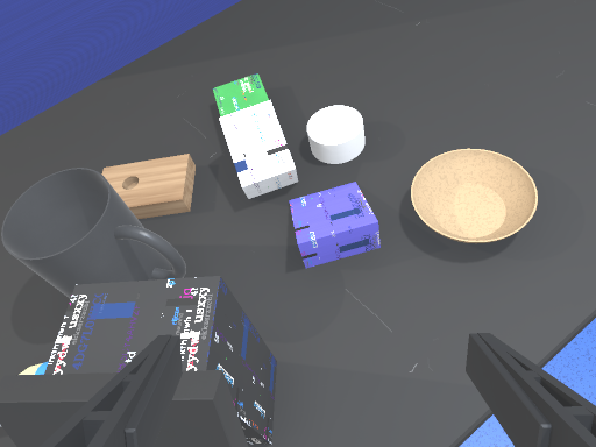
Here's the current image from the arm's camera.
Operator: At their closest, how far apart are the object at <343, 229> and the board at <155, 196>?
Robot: 98 millimetres
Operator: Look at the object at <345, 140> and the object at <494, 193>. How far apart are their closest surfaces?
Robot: 70 millimetres
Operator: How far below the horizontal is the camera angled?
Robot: 53°
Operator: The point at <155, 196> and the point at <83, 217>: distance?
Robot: 71 millimetres
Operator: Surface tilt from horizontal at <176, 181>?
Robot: 0°
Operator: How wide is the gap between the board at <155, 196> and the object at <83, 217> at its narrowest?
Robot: 31 millimetres
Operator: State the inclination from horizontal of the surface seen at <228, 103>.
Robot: 0°
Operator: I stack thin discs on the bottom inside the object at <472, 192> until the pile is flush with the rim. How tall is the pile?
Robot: 23 millimetres
